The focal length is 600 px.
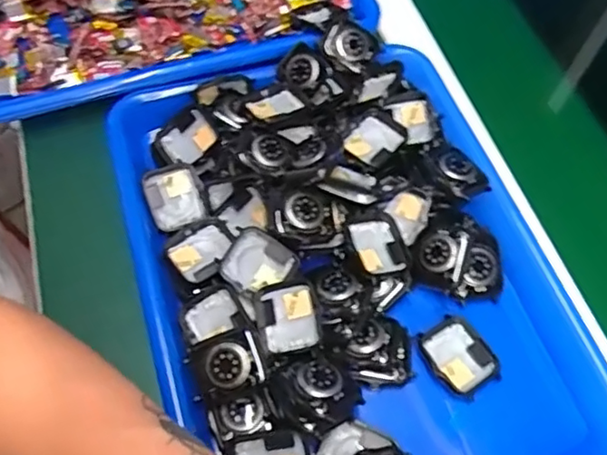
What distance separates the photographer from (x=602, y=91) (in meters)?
1.310

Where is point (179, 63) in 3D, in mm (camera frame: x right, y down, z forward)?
(-92, -121, 444)

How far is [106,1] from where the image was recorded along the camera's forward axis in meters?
0.475

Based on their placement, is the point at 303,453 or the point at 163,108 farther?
the point at 163,108

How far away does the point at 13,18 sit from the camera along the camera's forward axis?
468 mm

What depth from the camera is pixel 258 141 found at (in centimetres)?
40.7

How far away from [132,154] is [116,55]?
88mm

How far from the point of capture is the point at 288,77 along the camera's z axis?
433 millimetres

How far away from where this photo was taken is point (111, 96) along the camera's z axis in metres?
0.435

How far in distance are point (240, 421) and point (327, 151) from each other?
17.1 centimetres

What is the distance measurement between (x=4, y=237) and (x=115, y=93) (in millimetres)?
377

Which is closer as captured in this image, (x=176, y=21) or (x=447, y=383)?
(x=447, y=383)

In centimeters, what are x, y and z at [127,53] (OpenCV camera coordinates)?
(-13.4, -13.2, 45.9)

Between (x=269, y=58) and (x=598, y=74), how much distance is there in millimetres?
1078

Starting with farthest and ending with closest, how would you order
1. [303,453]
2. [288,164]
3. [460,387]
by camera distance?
[288,164], [460,387], [303,453]

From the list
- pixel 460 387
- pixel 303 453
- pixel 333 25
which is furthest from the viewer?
pixel 333 25

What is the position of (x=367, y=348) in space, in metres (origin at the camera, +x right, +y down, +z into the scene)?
(0.038, 0.071, 0.353)

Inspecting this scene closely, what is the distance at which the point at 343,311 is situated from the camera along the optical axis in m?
0.352

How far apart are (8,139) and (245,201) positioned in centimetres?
106.3

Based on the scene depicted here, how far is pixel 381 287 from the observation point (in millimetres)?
378

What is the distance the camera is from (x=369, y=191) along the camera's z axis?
1.260ft

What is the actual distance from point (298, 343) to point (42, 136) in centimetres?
25.8

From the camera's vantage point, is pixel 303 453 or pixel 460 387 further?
pixel 460 387
